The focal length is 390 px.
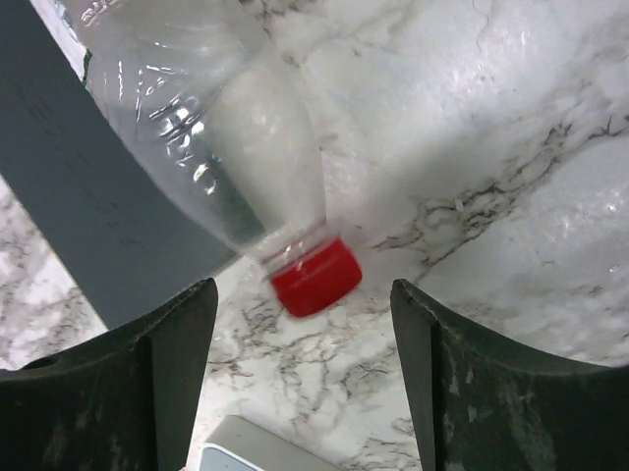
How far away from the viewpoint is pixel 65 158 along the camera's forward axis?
181mm

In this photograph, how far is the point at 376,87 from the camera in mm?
149

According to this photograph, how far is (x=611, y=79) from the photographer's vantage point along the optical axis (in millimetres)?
123

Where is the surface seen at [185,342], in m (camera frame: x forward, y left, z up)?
(0.116, 0.040, -0.032)

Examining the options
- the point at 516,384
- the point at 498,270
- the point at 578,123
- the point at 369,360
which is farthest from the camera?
the point at 369,360

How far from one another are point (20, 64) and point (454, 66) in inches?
7.50

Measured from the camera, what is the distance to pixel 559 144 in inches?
5.22

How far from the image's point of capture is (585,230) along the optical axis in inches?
5.37

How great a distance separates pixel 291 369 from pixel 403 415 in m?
0.06

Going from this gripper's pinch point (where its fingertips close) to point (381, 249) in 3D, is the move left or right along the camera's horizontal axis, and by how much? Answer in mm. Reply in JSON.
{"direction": "right", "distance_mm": 33}

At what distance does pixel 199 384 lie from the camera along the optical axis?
5.10 inches

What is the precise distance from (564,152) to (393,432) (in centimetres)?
14.3

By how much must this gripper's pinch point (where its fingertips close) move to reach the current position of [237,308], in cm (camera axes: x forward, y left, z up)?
(4.9, 3.5, -1.7)

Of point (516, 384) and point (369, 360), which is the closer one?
point (516, 384)

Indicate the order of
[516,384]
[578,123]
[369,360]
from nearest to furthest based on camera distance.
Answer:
[516,384] < [578,123] < [369,360]

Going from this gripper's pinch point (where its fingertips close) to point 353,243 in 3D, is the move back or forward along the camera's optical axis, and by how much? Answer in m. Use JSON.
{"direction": "forward", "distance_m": 0.019}

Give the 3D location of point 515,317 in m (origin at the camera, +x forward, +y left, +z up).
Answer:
(0.152, -0.079, -0.032)

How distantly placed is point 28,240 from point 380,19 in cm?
24.6

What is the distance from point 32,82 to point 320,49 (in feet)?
0.44

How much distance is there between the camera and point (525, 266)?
0.480ft

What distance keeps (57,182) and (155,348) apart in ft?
0.45

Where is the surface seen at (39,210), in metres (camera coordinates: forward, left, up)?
(0.196, 0.143, 0.014)

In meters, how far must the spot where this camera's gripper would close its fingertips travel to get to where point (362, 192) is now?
0.05

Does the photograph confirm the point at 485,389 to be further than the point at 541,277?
No

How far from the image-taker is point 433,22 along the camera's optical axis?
0.14 metres

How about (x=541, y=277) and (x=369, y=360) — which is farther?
(x=369, y=360)

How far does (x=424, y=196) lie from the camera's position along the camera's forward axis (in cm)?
15.3
